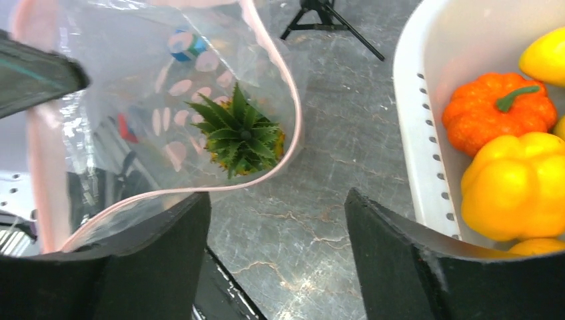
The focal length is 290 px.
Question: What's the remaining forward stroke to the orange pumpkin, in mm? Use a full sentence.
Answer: The axial distance from the jaws to the orange pumpkin is 107 millimeters.

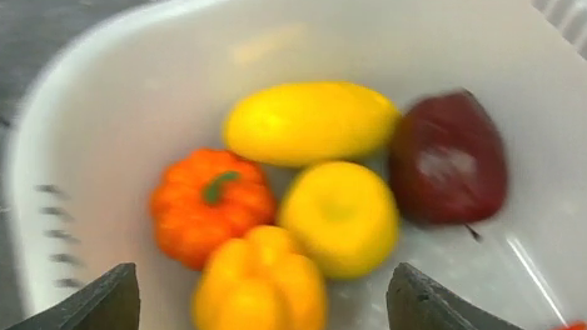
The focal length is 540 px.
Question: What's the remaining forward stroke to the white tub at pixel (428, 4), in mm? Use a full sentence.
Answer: The axial distance from the jaws to the white tub is 208 millimeters.

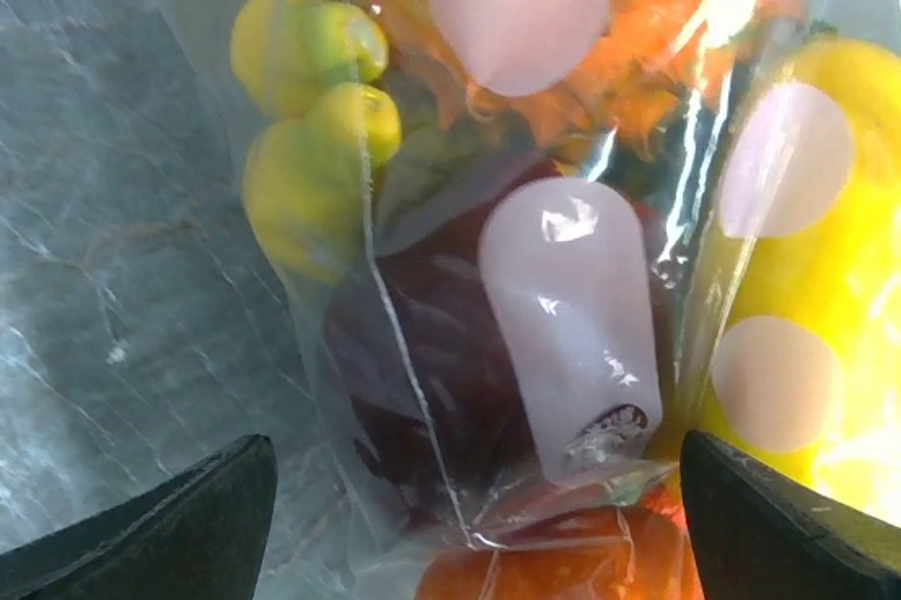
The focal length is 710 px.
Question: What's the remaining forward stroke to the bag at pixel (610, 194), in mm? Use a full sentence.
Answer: The axial distance from the jaws to the bag is 20 millimeters.

